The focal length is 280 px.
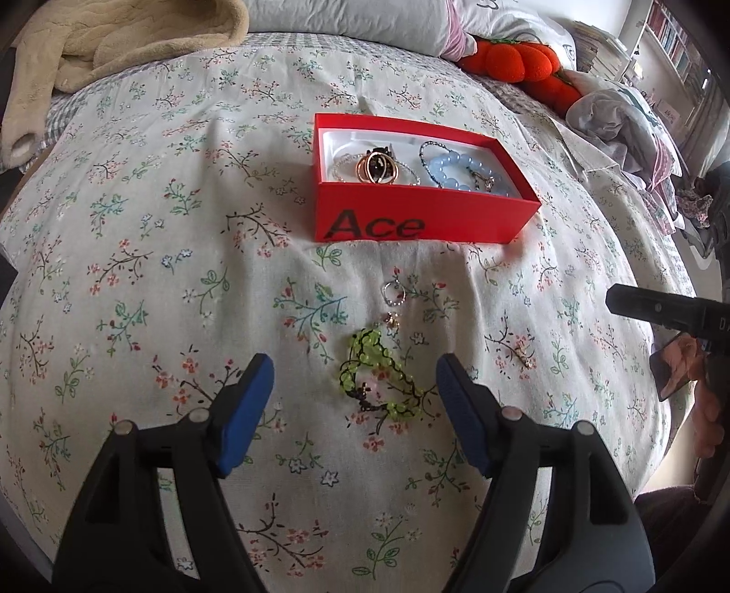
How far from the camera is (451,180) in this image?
0.624ft

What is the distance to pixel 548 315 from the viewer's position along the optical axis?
203 mm

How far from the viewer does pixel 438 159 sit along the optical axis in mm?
205

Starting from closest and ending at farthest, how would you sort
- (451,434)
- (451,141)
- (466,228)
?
(451,434), (466,228), (451,141)

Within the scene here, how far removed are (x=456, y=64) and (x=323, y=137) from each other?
749mm

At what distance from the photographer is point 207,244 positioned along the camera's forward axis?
179mm

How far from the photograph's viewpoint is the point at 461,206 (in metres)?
0.182

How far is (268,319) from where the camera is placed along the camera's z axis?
16.4 centimetres

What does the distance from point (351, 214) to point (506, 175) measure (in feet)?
0.516

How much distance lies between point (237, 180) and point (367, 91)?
11.22 inches

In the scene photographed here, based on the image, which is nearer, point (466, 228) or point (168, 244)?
point (168, 244)

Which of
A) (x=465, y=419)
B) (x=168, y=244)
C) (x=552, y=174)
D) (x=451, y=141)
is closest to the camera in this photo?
(x=465, y=419)

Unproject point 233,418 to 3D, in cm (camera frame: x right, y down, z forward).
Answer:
(-3.5, 3.9, 7.2)

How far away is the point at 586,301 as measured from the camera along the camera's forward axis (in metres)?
0.223

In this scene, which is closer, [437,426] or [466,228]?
[437,426]

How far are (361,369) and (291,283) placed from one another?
0.069 meters

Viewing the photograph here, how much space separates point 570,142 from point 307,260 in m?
0.608

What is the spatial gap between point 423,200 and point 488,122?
36.7 centimetres

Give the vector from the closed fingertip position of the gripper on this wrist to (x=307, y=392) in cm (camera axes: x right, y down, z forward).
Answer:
(-2.5, 2.3, 1.7)

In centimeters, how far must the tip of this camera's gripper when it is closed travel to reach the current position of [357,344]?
3.8

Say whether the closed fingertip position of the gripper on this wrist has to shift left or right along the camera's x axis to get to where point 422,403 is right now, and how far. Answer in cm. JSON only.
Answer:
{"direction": "right", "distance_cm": 4.2}

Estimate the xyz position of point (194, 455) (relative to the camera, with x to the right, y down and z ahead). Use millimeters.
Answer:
(-41, 44, 55)

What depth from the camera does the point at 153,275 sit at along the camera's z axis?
6.22 inches

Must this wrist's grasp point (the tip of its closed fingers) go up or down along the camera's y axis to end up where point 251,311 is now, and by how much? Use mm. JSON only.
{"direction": "up", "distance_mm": 20}

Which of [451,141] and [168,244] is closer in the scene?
[168,244]

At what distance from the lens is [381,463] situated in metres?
0.131

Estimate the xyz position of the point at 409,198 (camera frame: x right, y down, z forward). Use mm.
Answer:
(36, -57, 172)
